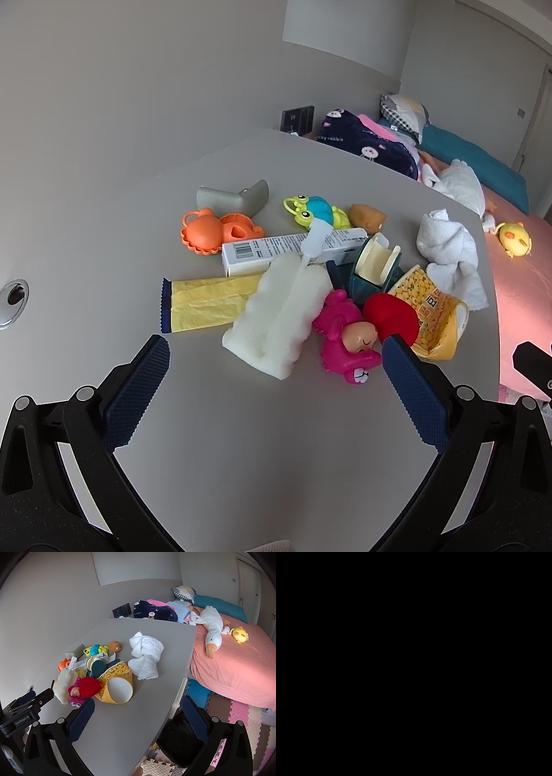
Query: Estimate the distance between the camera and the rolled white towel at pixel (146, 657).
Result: Roughly 210 millimetres.
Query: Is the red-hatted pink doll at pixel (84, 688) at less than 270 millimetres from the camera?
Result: Yes.
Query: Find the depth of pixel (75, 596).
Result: Roughly 350 millimetres.
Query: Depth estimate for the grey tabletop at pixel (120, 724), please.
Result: Roughly 162 millimetres.
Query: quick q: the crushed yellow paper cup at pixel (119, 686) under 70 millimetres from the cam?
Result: No.
